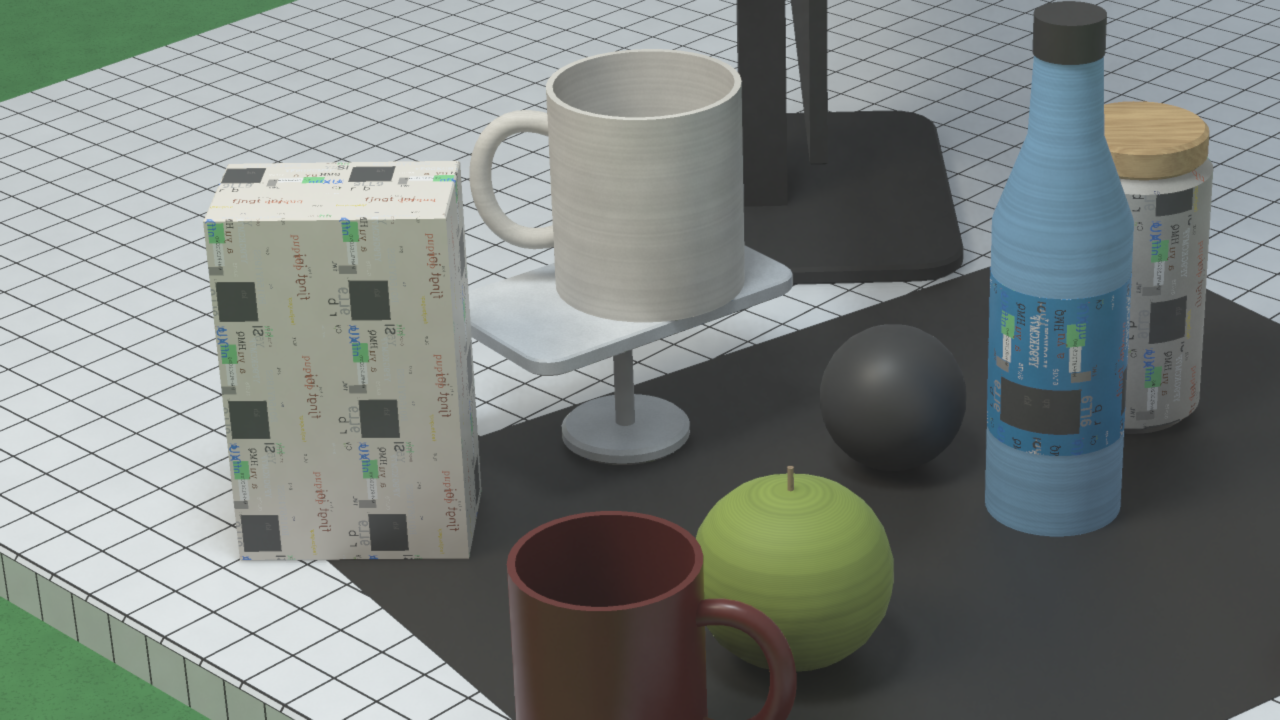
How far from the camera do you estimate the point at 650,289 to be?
1.285m

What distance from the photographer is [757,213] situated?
156.6 centimetres

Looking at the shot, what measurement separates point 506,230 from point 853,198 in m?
0.320

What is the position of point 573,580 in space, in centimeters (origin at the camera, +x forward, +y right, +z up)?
(111.8, -2.6, -8.5)

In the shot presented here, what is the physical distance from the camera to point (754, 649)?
1.147 meters

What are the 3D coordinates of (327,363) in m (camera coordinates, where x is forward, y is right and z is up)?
(1.223, -0.132, -0.001)

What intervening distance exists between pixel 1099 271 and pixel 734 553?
0.205m

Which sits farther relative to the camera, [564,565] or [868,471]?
[868,471]

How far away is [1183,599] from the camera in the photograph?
1215mm

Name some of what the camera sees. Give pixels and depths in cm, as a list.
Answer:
- monitor (864,181): 160.1 cm
- mug (634,183): 126.3 cm

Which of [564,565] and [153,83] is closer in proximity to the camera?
[564,565]

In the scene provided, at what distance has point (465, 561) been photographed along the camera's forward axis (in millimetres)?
1262

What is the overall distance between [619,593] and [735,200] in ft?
0.788

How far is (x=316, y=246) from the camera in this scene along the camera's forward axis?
3.932 feet

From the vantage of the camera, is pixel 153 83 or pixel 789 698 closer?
pixel 789 698

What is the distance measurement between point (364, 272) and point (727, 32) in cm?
69.1

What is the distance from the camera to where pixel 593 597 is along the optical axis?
112.4cm

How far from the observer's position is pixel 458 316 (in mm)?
1232
